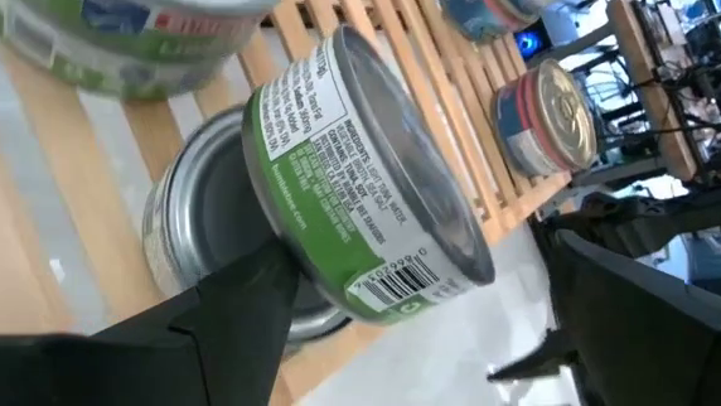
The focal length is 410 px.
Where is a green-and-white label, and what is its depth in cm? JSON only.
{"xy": [380, 260], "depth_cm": 9.2}
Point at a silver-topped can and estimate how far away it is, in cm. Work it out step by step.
Position in the image: (542, 115)
Opposite edges: (521, 77), (567, 169)
Span in the image = sqrt((567 - 521)**2 + (169 - 77)**2) = 103 px
True span ~ 7.5 cm
Distance = focal length * true span / span in the image = 410 * 7.5 / 103 = 29.9 cm
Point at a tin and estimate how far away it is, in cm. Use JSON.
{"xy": [363, 199], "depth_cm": 8.8}
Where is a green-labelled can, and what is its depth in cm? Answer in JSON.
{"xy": [125, 77], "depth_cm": 12.6}
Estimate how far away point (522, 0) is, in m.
0.28
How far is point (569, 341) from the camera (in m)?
0.38
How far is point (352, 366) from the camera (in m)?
0.37
